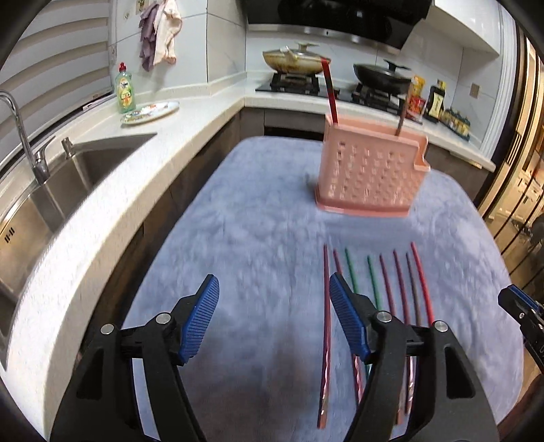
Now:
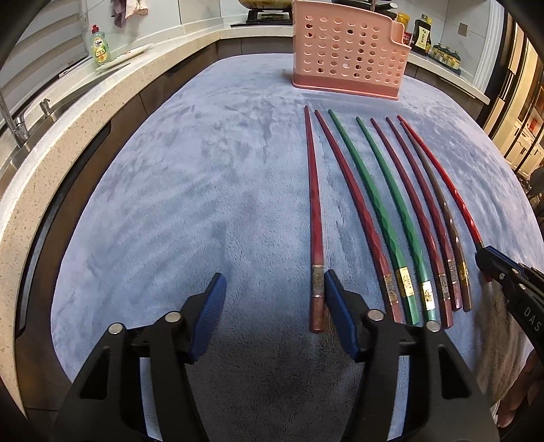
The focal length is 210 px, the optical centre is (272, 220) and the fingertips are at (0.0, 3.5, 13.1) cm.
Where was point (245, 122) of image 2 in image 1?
[274, 262]
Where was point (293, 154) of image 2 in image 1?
[312, 306]
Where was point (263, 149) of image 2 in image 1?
[289, 299]
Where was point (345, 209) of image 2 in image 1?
[343, 356]
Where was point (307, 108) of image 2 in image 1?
[327, 248]
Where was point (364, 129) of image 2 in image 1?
[372, 272]
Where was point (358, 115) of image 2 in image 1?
[370, 252]
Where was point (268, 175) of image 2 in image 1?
[291, 327]
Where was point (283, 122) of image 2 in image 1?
[306, 266]
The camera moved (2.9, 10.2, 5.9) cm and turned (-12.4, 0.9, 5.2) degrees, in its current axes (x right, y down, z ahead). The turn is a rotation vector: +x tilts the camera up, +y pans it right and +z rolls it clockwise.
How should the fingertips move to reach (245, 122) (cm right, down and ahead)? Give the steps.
Match in image 1: (274, 262)
Lens distortion: too large to triangulate
Estimated depth ~ 21.0 cm
Right of the camera ~ -2.9 cm
Down from the camera ~ -10.8 cm
From the fingertips = (right, down, depth) - fingertips = (-2.9, -10.8, 21.0) - (0.0, 3.5, 13.1) = (-2.9, -14.3, 7.9) cm
Is that point where the fingertips would close? no
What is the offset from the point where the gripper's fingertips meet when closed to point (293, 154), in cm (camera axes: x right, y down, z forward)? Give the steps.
Match in image 1: (312, 306)
Lens distortion: too large to triangulate
Estimated depth ~ 17.8 cm
Right of the camera ~ 1.8 cm
Down from the camera ~ -5.8 cm
From the fingertips = (right, down, depth) - fingertips = (1.8, -5.8, 17.8) - (0.0, 3.5, 13.1) = (1.8, -9.3, 4.7) cm
Is that point where the fingertips would close? no
